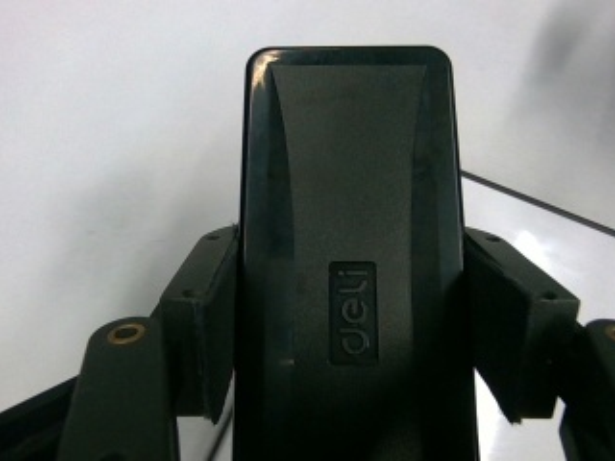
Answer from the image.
Q1. Tell me how far it is between the black block-shaped eraser at pixel (350, 231) and the spot at pixel (589, 116). No need to be exact. Spell it out.
A1. Twenty-two centimetres

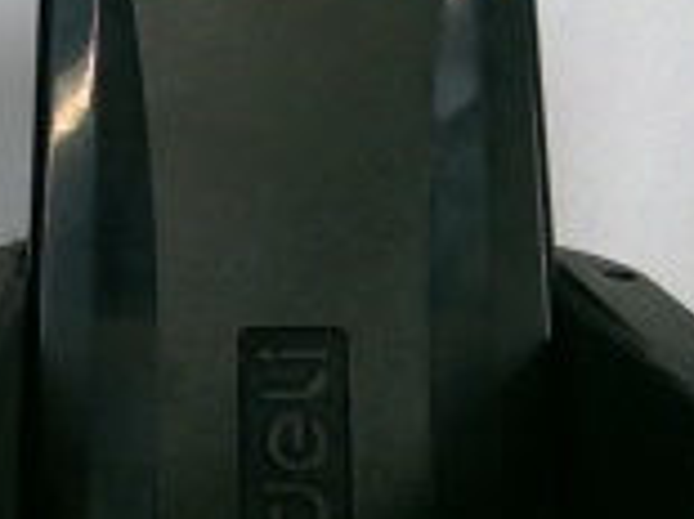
Q2. Tell me how far it is between the spot at pixel (55, 29) and the spot at pixel (602, 234). No need to be exact. Spell it out.
A2. Nine centimetres

